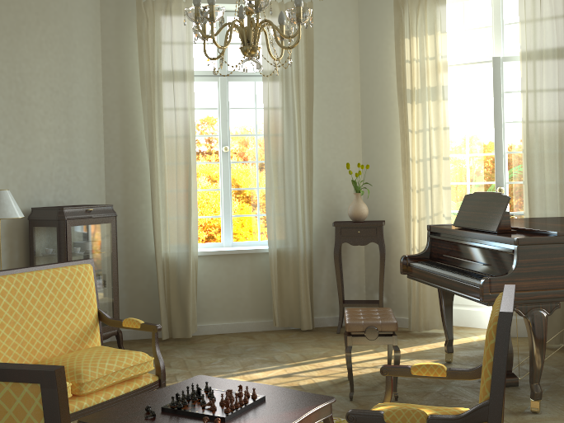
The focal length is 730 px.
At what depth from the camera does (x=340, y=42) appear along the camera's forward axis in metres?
7.73

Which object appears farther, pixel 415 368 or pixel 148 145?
pixel 148 145

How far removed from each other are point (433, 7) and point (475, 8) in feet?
1.81

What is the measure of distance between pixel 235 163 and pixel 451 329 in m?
2.98

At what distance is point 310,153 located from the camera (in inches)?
297

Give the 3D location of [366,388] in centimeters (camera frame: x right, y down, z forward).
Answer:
(63, 132, 549)

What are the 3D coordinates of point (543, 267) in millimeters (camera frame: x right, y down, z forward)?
(1693, 361, 4753)

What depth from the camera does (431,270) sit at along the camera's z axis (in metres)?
5.66

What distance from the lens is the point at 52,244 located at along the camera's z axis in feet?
20.6

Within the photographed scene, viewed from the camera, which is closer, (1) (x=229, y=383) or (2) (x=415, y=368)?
(2) (x=415, y=368)

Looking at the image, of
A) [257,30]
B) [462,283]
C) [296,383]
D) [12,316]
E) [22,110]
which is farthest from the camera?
[22,110]

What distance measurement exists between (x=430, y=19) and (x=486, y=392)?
518 cm

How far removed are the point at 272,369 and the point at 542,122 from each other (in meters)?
3.24

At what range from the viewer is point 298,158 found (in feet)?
24.5

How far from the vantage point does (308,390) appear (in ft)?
18.0

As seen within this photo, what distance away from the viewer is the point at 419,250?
7.27m

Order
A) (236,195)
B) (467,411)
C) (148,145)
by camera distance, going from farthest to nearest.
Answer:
(236,195), (148,145), (467,411)

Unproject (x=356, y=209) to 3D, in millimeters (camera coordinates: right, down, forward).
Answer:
(755, -18, 7407)

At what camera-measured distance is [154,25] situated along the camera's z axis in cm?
722

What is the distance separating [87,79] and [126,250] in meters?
1.74

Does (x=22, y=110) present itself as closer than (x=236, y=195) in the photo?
Yes

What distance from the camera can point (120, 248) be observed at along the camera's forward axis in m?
7.37

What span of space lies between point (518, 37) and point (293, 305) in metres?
3.50
